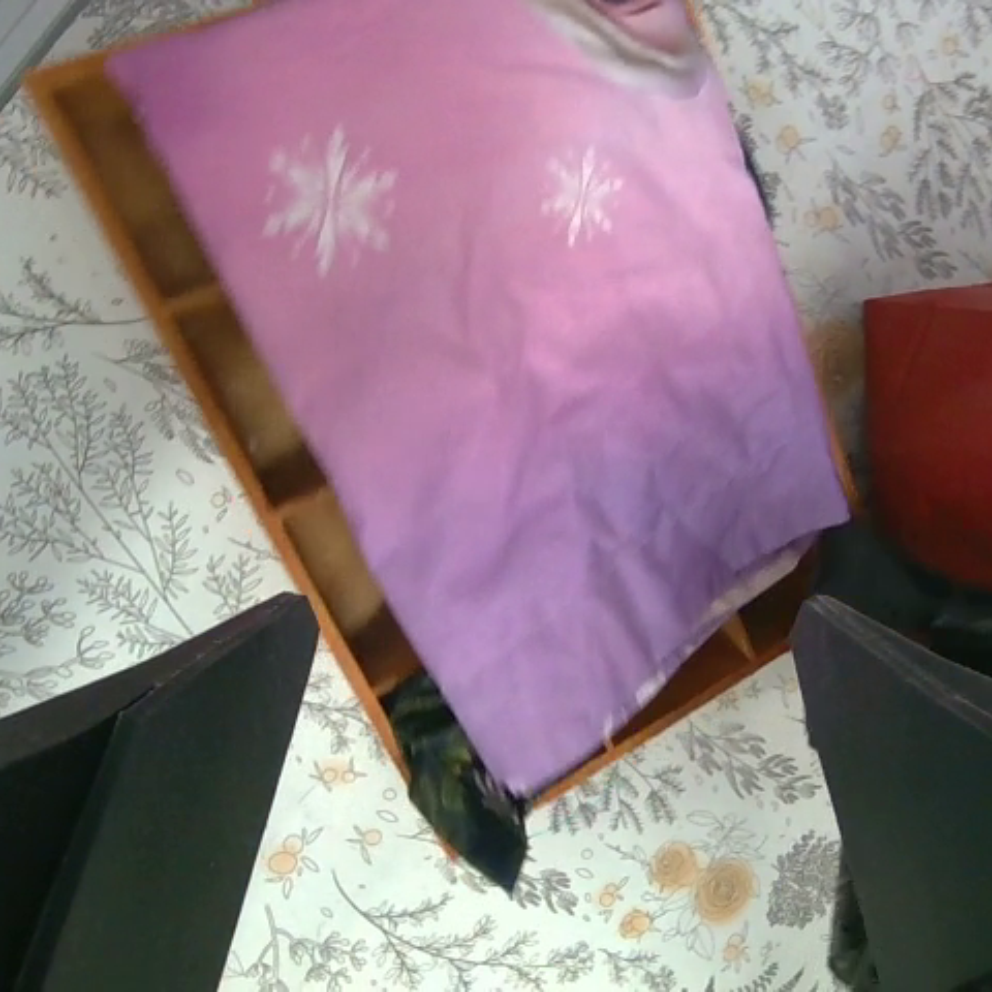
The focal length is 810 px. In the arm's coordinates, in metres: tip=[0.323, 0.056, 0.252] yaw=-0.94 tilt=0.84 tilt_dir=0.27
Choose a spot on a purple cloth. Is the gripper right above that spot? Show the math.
Purple cloth: pixel (494, 253)
Spot straight below the gripper: (416, 523)
Gap right in the image ≈ 0.027 m
Gap up in the image ≈ 0.090 m
Image right, in the arm's axes = (cos(yaw), sin(yaw)) = (cos(-0.94), sin(-0.94)) = (0.590, -0.808)
Image up, in the arm's axes = (-sin(yaw), cos(yaw)) = (0.808, 0.590)
Move = gap right · image right + gap up · image up = 0.027 · (0.590, -0.808) + 0.090 · (0.808, 0.590) = (0.089, 0.031) m
Goal = tip + move = (0.323, 0.056) + (0.089, 0.031) = (0.412, 0.087) m
Distance to move = √(0.089² + 0.031²) = 0.094 m
Lined up (within 0.02 m)? 0.094 ≥ 0.02, so no
